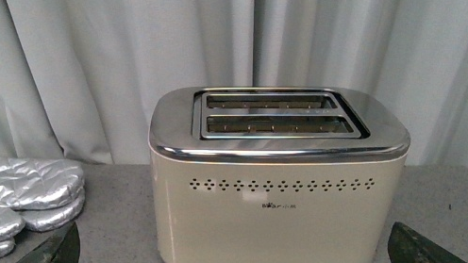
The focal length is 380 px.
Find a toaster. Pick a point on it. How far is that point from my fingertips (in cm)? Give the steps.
Where the fingertips would meet: pixel (225, 232), depth: about 10.0 cm
Toaster: pixel (279, 187), depth: about 34.0 cm
Forward = object depth - fingertip depth = 34.0 - 10.0 = 24.0 cm
Right of the fingertips: about 6.8 cm
Down from the fingertips: about 1.3 cm
Straight-line distance = sqrt(forward^2 + right^2 + down^2) = sqrt(24.0^2 + 6.8^2 + 1.3^2) = 25.0 cm
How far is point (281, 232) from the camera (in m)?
0.370
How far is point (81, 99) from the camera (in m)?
0.572
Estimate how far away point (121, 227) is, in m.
0.505
